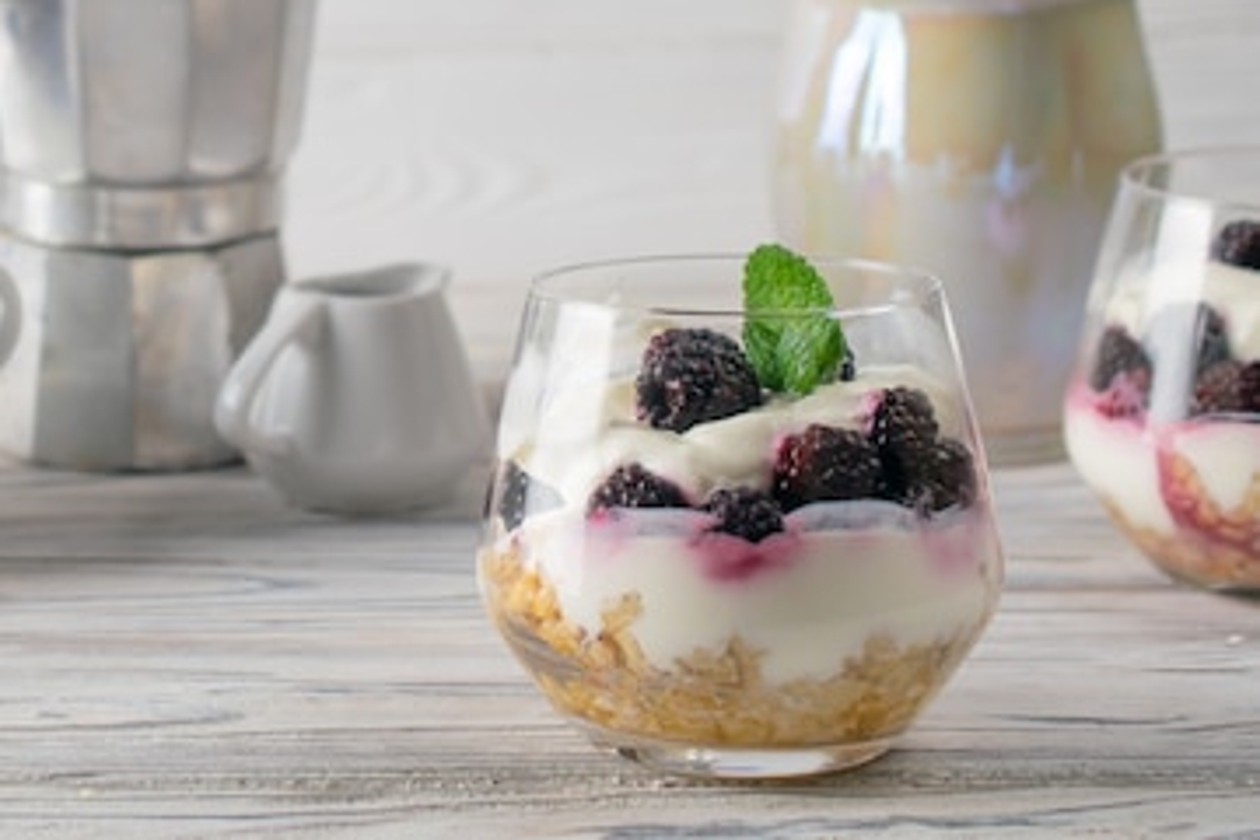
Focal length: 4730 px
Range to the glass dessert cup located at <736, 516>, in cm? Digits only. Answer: 99.7
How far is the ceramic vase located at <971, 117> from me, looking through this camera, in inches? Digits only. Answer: 48.5
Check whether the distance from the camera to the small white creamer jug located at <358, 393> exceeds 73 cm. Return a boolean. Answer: True
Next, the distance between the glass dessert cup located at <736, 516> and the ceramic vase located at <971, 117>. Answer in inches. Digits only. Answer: 10.4
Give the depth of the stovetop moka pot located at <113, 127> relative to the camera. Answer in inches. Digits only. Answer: 49.5
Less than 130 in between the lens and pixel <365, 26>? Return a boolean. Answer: True
